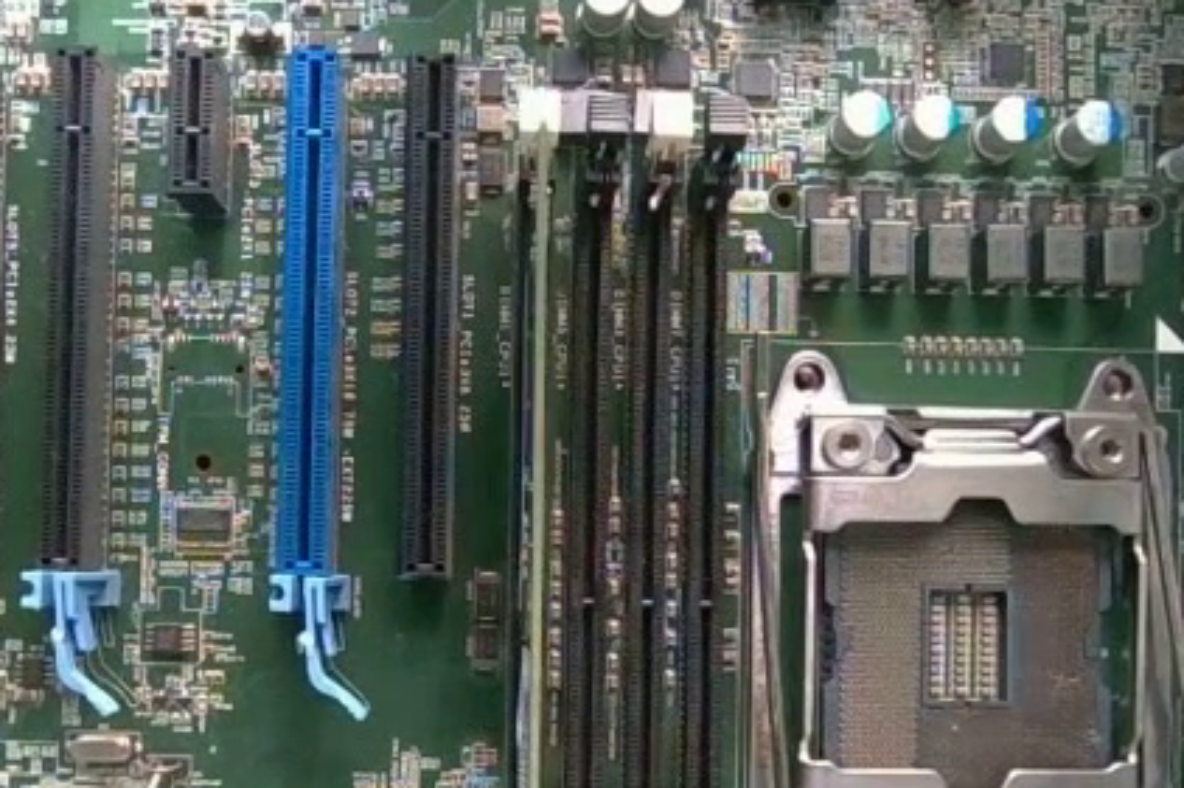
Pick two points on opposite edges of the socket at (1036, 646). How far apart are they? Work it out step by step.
Real size ≈ 6.9 cm
Edge pixels: (803, 646), (1182, 646)
Size in the image = 1182 - 803 = 379 px
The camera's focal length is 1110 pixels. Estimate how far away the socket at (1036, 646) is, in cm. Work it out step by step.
Depth = focal length × real size / size in the image = 1110 × 6.9 / 379 = 20.2 cm
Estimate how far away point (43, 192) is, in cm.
19.7
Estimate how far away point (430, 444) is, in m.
0.19
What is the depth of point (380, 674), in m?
0.20
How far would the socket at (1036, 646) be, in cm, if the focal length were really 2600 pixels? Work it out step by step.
Depth = focal length × real size / size in the image = 2600 × 6.9 / 379 = 47.3 cm
